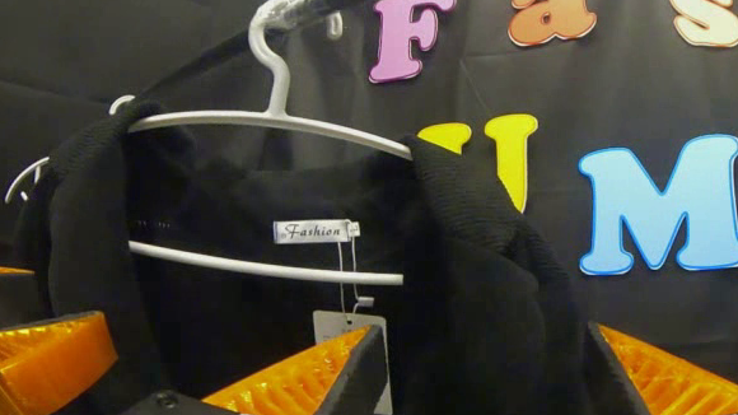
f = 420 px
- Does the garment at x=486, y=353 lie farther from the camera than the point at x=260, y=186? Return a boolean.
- false
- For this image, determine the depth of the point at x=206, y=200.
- Somewhere near 25.4 cm.
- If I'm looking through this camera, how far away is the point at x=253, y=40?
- 22.6 cm.
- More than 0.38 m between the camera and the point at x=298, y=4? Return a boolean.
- false
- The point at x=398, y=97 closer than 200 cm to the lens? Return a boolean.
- true
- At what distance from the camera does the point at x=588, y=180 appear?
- That's 72.2 cm.
